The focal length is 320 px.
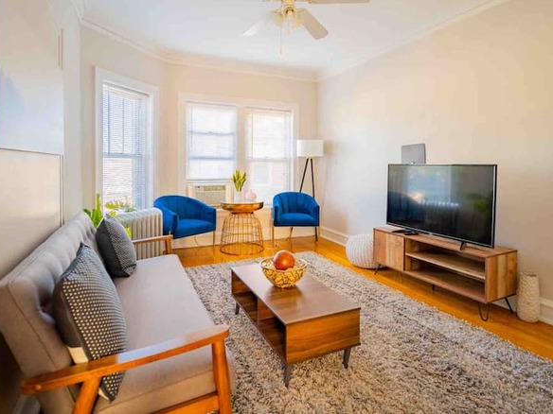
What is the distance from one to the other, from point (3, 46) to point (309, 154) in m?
4.23

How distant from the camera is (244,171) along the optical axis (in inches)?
212

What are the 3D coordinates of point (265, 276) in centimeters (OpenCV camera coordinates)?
(-7, 48, 225)

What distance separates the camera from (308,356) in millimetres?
1766

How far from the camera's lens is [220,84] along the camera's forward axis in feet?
16.6

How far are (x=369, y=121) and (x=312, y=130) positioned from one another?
4.77 feet

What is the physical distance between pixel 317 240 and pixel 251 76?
2916mm

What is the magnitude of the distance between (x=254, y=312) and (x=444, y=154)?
263 cm

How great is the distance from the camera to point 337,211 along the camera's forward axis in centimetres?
532

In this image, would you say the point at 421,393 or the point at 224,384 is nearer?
the point at 224,384

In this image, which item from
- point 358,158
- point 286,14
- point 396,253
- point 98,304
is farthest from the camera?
point 358,158

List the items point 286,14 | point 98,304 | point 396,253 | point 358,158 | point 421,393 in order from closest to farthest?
point 98,304
point 421,393
point 286,14
point 396,253
point 358,158

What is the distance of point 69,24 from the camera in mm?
2921

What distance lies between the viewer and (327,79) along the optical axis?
17.9ft

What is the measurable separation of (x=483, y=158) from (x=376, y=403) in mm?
2511

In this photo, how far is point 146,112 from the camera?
450 centimetres

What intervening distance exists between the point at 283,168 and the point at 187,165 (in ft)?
5.41

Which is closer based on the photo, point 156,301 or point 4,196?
point 4,196

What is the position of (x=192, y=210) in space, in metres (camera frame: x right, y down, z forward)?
(-1.18, 0.05, 4.61)

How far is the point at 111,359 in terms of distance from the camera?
1166mm

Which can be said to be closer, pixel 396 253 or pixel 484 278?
pixel 484 278

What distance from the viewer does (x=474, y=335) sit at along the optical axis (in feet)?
7.55

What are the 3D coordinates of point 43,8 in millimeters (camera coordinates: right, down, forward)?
(-1404, -1197, 1994)
